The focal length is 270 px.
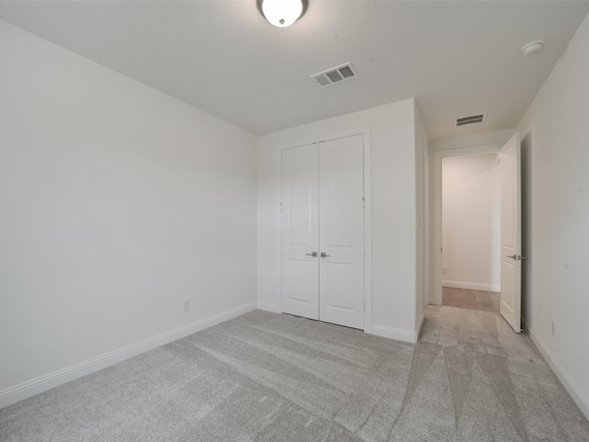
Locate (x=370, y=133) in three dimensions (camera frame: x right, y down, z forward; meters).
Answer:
(0.88, -1.03, 3.17)

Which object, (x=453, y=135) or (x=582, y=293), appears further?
(x=453, y=135)

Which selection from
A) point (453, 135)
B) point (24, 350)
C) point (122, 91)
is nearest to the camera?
point (24, 350)

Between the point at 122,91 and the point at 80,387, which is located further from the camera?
the point at 122,91

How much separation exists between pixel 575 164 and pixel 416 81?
4.53ft

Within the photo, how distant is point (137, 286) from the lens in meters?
2.50

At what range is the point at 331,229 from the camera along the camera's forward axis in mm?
3428

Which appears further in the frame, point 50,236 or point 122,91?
point 122,91

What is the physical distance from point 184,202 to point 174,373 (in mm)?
1686

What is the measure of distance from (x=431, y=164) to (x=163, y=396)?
4.63 m

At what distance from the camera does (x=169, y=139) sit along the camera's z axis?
2.81 m

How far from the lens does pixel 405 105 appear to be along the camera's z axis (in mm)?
2956

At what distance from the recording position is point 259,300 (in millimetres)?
4000

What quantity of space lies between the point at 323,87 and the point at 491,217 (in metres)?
4.73

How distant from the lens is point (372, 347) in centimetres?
275

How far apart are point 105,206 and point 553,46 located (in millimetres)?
3795

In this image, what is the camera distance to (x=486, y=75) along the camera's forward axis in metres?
2.47

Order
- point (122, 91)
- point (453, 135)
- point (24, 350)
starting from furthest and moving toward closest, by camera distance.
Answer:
point (453, 135) → point (122, 91) → point (24, 350)

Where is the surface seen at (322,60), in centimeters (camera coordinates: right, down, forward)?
(23, -135, 225)

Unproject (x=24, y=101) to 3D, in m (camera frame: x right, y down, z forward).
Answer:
(-1.95, -0.86, 1.84)

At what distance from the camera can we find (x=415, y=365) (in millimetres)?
2384

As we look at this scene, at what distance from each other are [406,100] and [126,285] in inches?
134

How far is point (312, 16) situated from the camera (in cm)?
178
